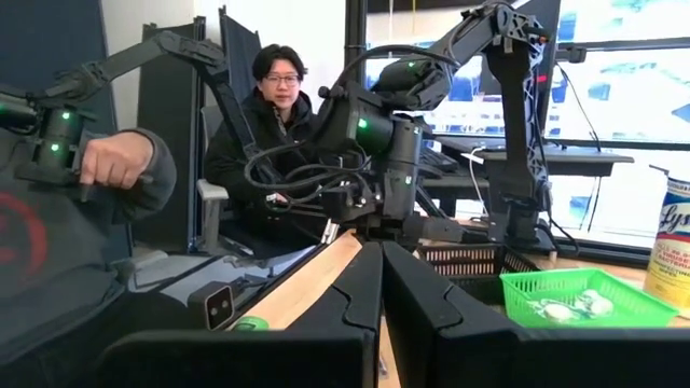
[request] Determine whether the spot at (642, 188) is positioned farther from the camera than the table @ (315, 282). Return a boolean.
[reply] true
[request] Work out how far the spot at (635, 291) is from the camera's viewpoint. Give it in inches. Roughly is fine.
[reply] ~17 in
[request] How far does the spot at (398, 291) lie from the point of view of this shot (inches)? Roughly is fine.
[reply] ~3 in
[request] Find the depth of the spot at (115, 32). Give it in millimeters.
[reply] ~2567 mm
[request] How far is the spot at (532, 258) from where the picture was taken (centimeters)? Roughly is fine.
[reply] ~65 cm
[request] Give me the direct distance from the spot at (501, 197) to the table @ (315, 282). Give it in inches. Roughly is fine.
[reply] ~16 in
